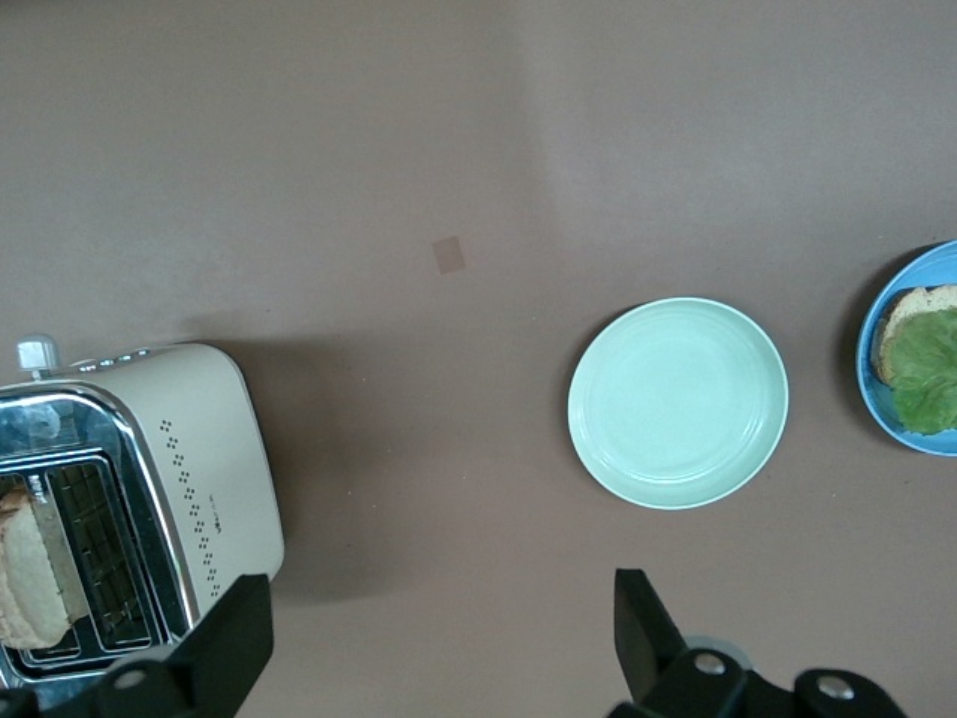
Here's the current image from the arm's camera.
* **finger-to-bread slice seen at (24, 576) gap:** 13.9 inches
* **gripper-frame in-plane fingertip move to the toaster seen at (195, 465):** 8.1 inches to the left / 1.4 inches down
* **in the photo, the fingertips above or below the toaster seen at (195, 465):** below
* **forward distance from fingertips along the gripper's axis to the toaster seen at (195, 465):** 10.5 inches
